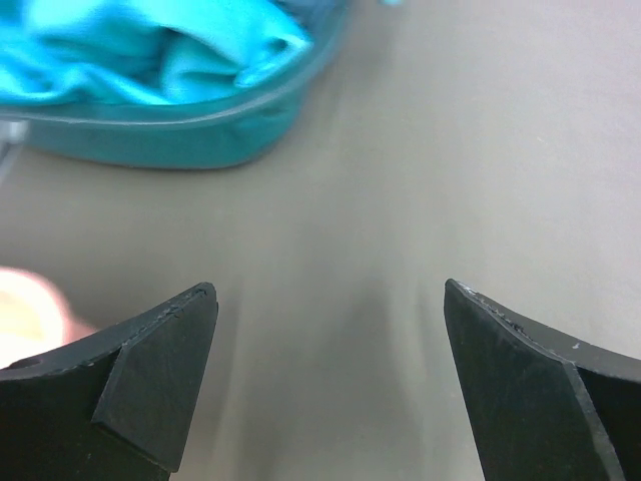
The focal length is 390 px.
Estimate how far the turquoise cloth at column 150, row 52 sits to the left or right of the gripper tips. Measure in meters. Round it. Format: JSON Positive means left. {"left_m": 0.07}
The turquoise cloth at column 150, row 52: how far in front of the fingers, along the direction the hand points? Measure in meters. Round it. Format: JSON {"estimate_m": 0.08}
